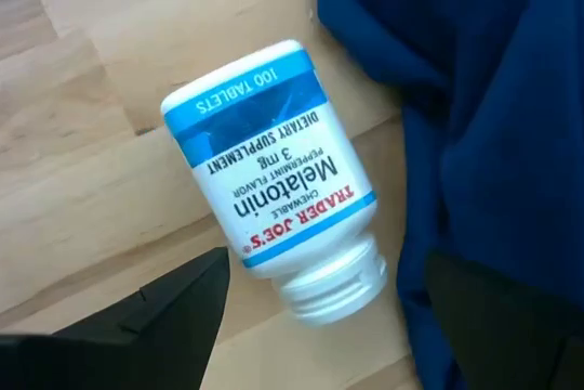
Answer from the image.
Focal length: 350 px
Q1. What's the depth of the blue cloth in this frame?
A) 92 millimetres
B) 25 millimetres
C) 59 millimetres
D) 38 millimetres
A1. A

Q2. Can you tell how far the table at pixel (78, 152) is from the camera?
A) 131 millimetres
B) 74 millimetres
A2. A

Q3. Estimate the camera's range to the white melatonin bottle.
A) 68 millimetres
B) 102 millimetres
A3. B

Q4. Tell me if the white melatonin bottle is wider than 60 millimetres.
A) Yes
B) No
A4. B

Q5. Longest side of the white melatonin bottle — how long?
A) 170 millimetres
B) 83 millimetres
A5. B

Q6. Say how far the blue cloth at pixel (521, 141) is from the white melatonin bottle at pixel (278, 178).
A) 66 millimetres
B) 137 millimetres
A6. A

